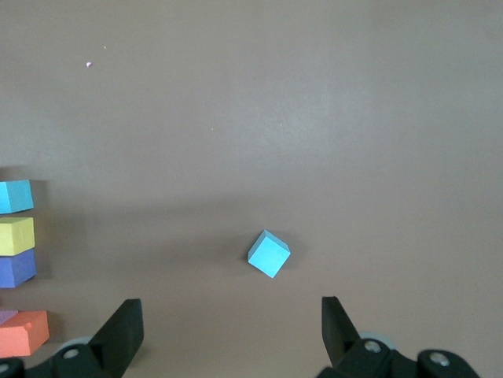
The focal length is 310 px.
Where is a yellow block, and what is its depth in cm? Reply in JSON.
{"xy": [16, 228], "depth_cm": 58.1}
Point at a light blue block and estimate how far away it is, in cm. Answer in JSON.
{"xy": [269, 252], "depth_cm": 58.2}
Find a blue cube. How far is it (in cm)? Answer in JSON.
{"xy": [18, 268], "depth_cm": 59.0}
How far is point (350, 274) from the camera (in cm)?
64.9
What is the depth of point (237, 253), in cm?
63.9
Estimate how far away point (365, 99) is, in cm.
61.0
